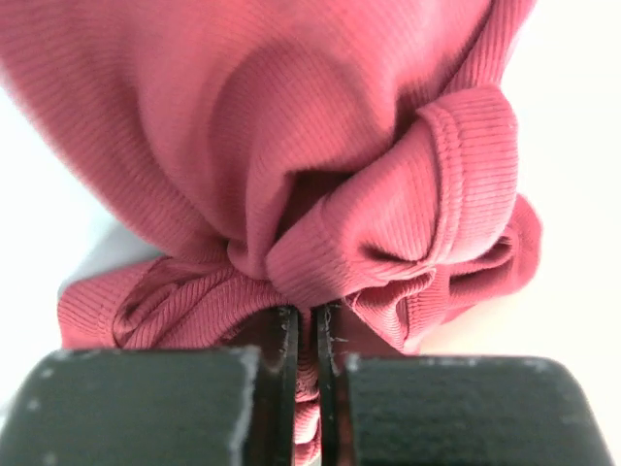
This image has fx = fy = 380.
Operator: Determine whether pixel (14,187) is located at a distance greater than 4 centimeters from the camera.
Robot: Yes.
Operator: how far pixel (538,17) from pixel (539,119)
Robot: 4.9 centimeters.
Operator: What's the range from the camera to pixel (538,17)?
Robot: 15.7 centimeters.
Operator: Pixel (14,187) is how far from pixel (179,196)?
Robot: 3.9 centimeters.
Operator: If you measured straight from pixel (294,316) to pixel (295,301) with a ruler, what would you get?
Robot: 0.5 centimeters.
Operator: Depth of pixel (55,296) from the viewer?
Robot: 11.3 centimeters.
